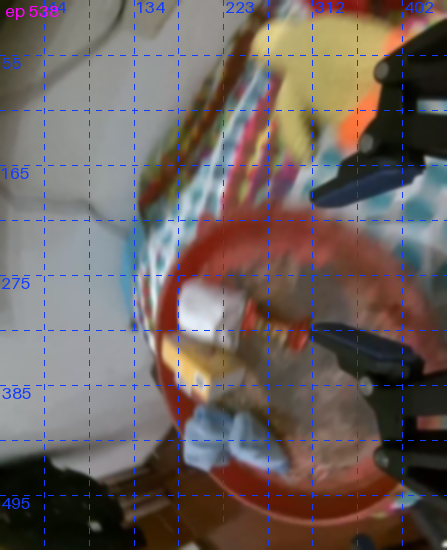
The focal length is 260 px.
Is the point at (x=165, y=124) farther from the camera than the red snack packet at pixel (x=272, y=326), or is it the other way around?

The point at (x=165, y=124).

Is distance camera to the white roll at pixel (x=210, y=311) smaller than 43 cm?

Yes.

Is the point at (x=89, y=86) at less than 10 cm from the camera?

No.

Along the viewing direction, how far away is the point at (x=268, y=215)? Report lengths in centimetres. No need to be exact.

Roughly 20 cm.

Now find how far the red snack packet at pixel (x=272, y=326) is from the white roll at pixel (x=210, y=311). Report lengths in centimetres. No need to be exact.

Roughly 6 cm.

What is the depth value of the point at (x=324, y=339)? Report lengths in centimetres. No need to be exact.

Roughly 10 cm.

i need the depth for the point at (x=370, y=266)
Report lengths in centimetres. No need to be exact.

Roughly 17 cm.

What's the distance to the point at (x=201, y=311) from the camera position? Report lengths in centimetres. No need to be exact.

Roughly 25 cm.

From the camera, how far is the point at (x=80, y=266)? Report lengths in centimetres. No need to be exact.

Roughly 40 cm.

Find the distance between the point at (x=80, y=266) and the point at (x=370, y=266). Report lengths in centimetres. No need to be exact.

Roughly 42 cm.

